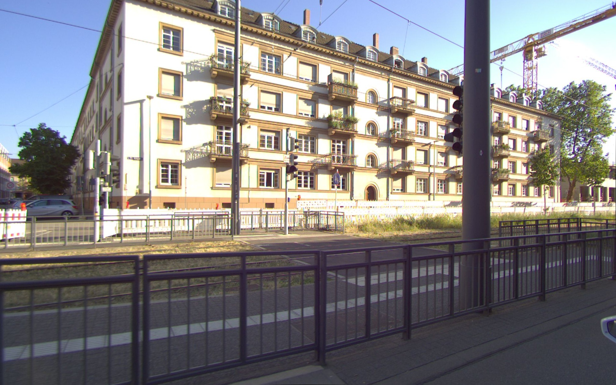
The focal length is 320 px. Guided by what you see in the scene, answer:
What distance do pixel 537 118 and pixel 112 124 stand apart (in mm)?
57133

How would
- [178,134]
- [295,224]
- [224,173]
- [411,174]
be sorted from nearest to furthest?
[295,224], [178,134], [224,173], [411,174]

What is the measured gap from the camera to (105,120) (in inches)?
1078

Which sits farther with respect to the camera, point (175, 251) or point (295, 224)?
point (295, 224)

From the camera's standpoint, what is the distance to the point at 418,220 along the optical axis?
17.7 metres

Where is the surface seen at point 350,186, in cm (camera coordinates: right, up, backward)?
(393, 79, -3121)

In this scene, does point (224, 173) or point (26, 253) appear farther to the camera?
point (224, 173)

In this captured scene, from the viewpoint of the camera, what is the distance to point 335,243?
10438mm

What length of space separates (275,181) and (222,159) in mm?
7851

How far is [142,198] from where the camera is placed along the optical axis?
72.6ft

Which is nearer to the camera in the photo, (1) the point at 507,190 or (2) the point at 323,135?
(2) the point at 323,135

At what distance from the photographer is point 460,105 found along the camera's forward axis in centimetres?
430

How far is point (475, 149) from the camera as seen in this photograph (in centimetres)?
415

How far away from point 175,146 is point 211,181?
11.5 ft

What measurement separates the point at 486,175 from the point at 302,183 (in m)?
24.8

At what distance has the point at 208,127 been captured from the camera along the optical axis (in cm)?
2441

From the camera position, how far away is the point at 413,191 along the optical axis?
35630 mm

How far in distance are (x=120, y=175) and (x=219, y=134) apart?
25.0 feet

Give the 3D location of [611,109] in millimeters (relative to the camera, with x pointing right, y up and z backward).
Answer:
(50554, 13845, -53116)

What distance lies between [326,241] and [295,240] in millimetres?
1087

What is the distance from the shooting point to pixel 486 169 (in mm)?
4097

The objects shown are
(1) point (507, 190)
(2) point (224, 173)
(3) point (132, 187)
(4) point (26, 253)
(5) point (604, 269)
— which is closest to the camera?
(5) point (604, 269)

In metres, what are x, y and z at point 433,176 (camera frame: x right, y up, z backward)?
(14.55, 2.08, -37.37)
